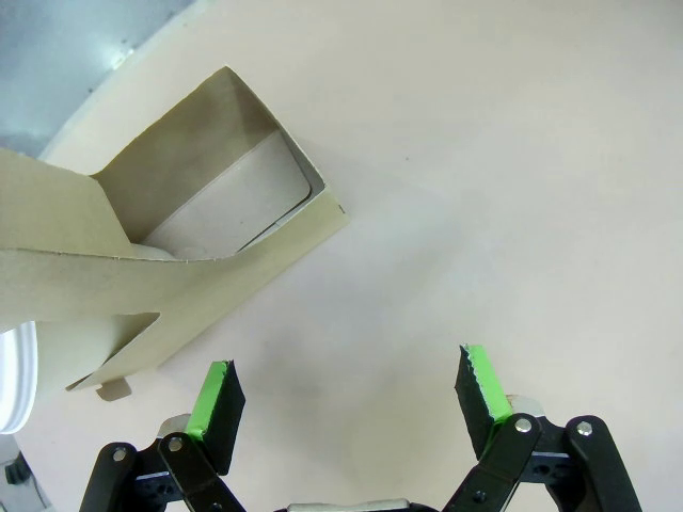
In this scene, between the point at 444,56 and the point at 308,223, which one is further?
the point at 444,56

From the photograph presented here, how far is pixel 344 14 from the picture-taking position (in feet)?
0.87

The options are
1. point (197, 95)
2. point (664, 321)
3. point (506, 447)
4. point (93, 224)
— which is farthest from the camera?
point (664, 321)

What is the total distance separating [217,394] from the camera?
0.11m

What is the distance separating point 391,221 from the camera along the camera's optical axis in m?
0.25

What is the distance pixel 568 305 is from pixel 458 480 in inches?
5.38

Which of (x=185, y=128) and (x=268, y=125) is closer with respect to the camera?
(x=185, y=128)

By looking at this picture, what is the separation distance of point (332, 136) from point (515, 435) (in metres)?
0.22

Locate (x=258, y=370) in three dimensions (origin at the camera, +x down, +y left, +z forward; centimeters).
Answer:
(7.4, 5.6, 25.1)

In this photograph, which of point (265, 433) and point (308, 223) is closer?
point (308, 223)

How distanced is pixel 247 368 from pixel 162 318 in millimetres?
89

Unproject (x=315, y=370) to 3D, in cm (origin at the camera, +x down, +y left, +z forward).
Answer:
(7.1, 1.7, 24.5)

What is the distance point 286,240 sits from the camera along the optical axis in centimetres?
20.2

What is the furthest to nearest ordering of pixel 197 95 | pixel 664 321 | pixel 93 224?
pixel 664 321 > pixel 197 95 > pixel 93 224

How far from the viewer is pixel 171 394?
26.0cm

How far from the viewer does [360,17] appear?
264 mm

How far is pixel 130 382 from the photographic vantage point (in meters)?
0.27

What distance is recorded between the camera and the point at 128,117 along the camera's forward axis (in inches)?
11.43

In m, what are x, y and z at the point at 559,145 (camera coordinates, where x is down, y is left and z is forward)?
(-0.081, -0.152, 0.231)

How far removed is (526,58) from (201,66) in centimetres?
26.1

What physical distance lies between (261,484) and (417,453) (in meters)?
0.11

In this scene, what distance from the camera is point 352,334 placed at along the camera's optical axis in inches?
9.57

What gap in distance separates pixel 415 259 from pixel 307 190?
8.5 centimetres
